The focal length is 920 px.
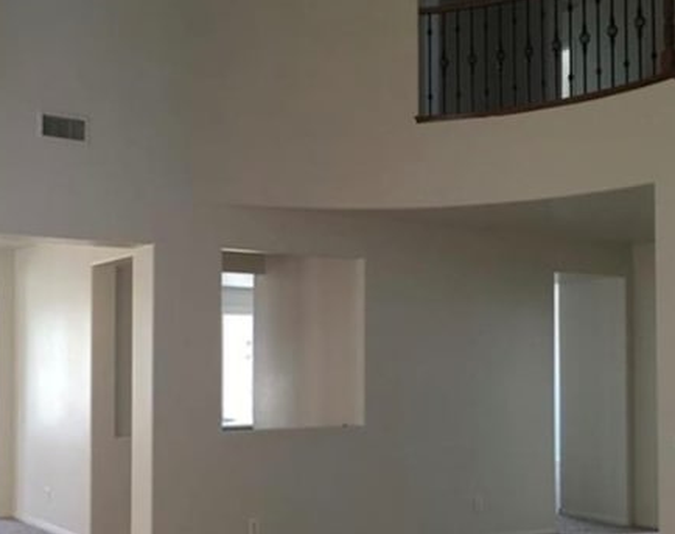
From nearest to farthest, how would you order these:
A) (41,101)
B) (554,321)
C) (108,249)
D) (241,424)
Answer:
(41,101) < (108,249) < (554,321) < (241,424)

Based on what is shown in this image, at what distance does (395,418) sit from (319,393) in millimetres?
749

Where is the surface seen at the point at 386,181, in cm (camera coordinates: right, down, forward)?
(34, -59, 643)

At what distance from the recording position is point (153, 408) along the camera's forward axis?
5.88 m

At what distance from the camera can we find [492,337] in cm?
748

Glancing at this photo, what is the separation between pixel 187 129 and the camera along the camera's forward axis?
242 inches

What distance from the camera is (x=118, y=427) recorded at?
7.29 metres

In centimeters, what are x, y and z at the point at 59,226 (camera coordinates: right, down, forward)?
(-170, -25, 563)

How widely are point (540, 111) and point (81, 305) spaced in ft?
12.6

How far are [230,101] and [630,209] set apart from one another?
9.25 feet

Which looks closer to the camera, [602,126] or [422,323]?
[602,126]

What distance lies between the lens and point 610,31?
572 cm

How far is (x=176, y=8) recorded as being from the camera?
20.2 ft

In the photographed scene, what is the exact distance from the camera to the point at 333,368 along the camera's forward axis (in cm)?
721

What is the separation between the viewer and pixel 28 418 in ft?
26.8

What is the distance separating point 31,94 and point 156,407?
207 centimetres

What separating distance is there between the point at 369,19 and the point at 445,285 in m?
2.10

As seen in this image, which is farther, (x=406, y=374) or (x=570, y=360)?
(x=570, y=360)

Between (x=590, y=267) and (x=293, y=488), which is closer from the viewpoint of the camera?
(x=293, y=488)

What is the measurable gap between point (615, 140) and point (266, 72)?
7.70 feet

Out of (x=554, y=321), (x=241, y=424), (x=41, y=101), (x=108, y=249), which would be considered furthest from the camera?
(x=241, y=424)

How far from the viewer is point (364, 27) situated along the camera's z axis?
6.48 meters

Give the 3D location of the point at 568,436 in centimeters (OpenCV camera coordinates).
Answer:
(220, 162, 882)
